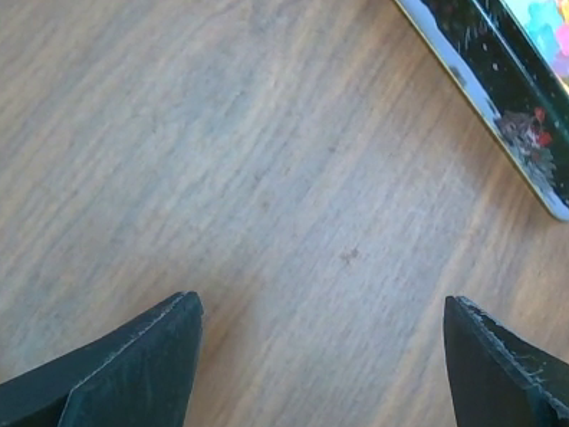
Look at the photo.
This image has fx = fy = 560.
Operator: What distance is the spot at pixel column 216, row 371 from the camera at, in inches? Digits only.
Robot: 9.2
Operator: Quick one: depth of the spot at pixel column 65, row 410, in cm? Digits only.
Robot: 8.2
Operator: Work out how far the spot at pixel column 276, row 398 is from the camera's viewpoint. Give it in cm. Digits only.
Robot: 23.7
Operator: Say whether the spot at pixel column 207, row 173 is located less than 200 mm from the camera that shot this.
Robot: no
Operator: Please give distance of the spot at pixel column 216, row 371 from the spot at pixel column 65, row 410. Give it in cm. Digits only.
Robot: 15.6
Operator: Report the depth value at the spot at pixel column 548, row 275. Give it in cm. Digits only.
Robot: 27.3
